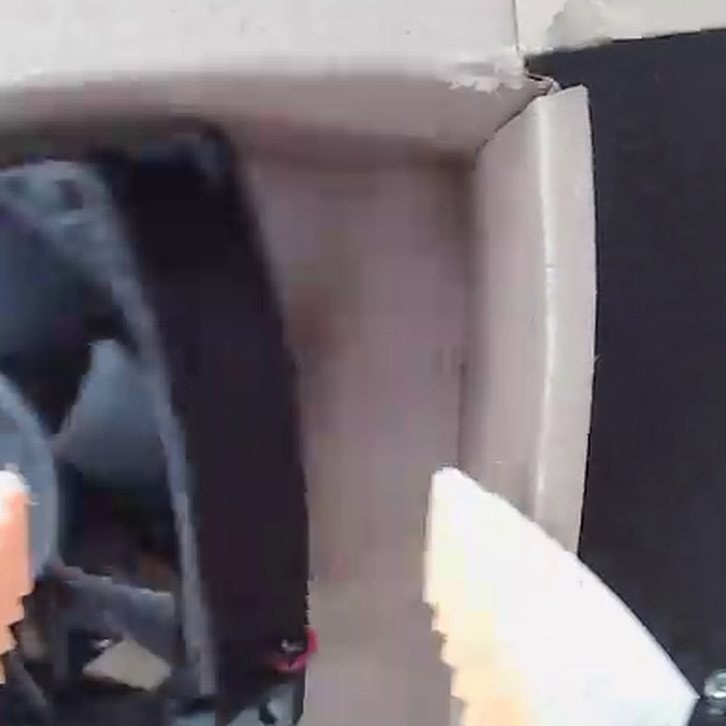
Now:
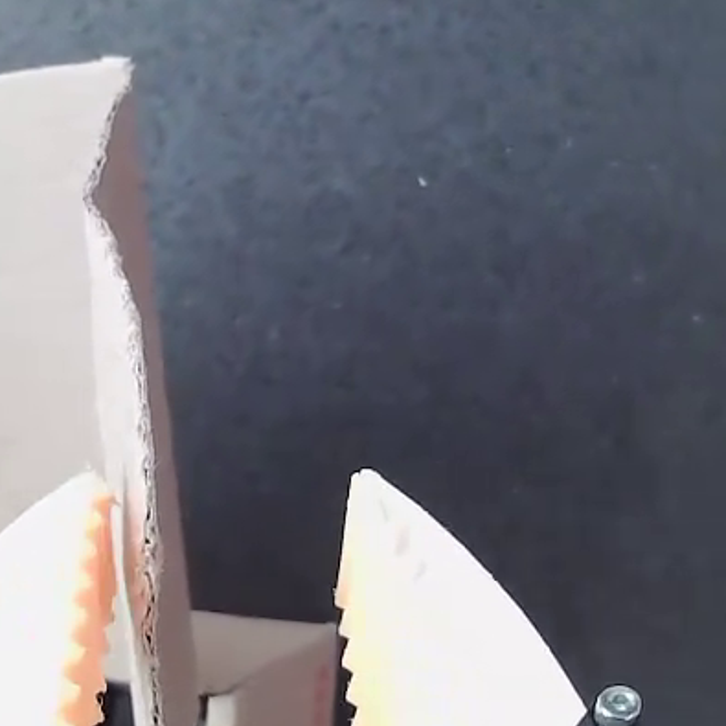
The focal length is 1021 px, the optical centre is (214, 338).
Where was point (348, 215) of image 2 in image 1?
out of view
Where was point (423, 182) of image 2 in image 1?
out of view
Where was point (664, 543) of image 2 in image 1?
out of view
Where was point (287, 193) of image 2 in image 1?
out of view
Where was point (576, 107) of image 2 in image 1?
out of view
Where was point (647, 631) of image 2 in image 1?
out of view
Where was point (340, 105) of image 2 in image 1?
out of view
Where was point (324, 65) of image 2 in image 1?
out of view
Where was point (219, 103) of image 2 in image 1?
out of view
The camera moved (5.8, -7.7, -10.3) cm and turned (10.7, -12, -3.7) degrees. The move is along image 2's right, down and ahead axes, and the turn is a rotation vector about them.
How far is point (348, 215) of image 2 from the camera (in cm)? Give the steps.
Match in image 1: out of view, so can't triangulate
Depth by eye ≈ 29.3 cm
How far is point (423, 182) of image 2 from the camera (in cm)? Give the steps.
Match in image 1: out of view, so can't triangulate
Depth by eye ≈ 28.5 cm
